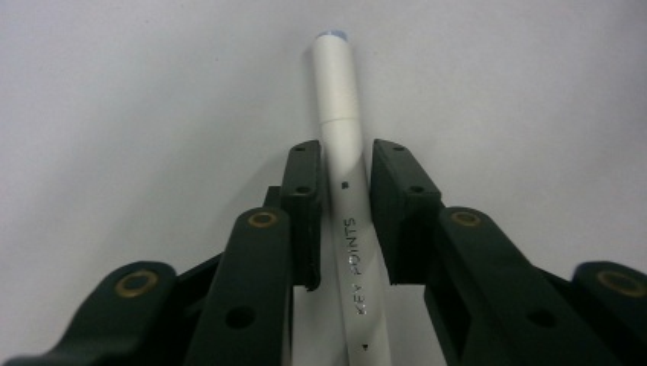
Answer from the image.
I'd like the distance from the camera to pixel [45, 29].
Answer:
I'd estimate 4.4in.
Does pixel [231, 249] appear deeper in the image than pixel [455, 188]? Return a boolean.
Answer:
false
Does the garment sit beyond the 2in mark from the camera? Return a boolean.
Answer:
I don't see any garment in this image.
